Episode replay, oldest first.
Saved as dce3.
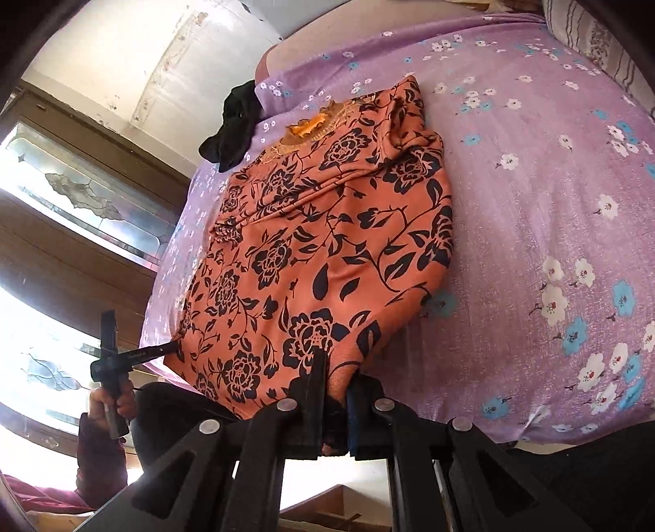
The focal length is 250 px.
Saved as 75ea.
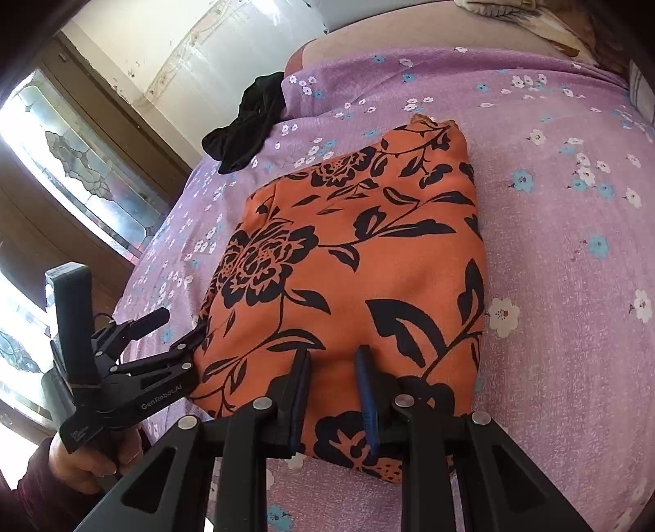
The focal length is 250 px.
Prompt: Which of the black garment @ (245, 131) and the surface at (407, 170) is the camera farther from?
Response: the black garment @ (245, 131)

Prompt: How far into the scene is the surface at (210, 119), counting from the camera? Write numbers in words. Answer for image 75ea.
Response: ninety centimetres

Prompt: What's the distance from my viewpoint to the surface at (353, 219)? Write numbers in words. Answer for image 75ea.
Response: sixteen centimetres

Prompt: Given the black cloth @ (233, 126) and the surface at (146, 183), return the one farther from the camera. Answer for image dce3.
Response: the surface at (146, 183)

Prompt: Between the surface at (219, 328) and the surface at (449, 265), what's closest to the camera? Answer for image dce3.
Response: the surface at (449, 265)

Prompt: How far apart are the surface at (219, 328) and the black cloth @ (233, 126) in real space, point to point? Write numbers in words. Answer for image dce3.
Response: sixty-eight centimetres

